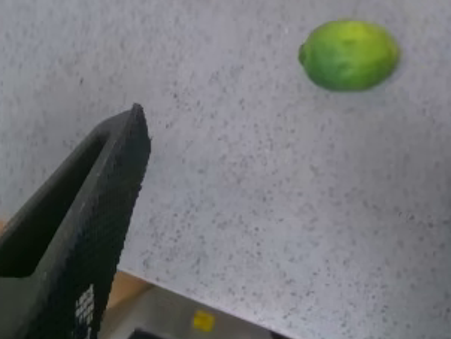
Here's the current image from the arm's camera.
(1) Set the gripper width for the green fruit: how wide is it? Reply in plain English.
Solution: The green fruit measures 60 mm across.
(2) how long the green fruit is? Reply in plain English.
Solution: From one end to the other, the green fruit is roughly 86 mm.
